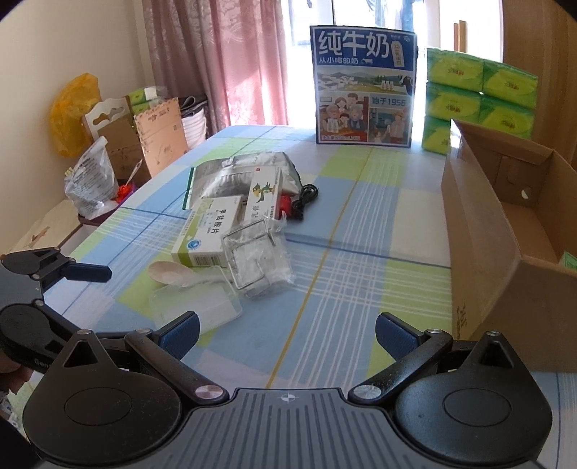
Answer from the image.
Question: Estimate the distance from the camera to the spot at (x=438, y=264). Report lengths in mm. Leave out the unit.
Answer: 290

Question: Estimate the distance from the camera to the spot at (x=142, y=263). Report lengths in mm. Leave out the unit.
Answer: 337

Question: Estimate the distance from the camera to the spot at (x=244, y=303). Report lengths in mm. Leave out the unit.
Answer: 276

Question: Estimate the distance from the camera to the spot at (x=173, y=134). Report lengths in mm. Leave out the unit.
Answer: 1241

